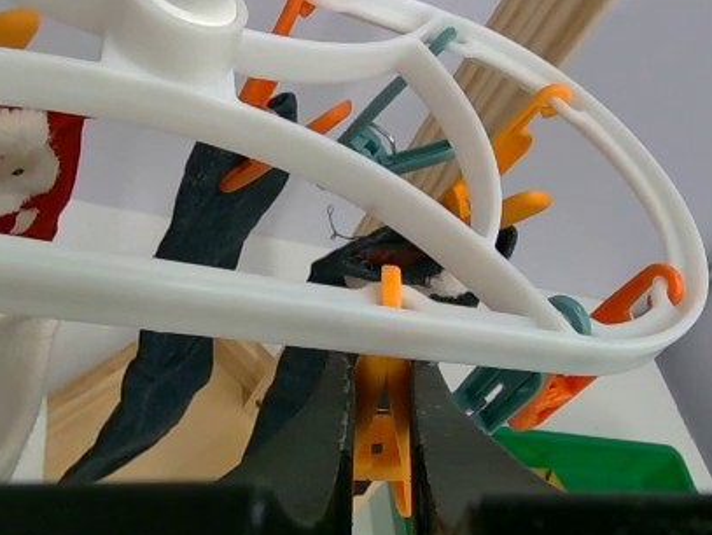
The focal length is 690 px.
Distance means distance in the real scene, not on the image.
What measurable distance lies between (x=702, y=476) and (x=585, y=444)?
25.1 centimetres

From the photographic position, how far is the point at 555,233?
89.8cm

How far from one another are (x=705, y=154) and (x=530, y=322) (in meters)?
0.80

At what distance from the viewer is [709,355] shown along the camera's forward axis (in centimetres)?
100.3

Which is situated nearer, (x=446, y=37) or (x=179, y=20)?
(x=179, y=20)

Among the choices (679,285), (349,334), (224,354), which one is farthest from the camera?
(224,354)

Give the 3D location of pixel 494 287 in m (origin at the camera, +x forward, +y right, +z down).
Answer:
(0.146, 0.029, 0.004)

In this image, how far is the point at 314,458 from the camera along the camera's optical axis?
0.09 m

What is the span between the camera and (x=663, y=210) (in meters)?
0.20

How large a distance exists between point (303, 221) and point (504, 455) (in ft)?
2.39

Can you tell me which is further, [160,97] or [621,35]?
[621,35]

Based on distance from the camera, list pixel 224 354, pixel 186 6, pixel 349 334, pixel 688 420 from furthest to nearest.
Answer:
pixel 688 420 > pixel 224 354 > pixel 186 6 > pixel 349 334

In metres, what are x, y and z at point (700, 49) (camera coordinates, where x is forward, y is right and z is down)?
(0.700, 0.355, -0.225)

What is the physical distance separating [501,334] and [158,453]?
1.668 feet

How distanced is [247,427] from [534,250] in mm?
469

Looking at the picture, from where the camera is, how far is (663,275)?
0.614 feet

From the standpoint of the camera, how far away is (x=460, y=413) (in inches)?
4.16

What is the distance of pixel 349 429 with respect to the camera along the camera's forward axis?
0.337 feet

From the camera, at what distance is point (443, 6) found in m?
0.62

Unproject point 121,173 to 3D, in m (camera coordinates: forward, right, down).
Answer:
(0.712, -0.236, -0.094)

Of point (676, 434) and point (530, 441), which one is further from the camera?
point (676, 434)

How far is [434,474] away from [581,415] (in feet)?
2.71

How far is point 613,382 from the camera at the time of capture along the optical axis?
925mm
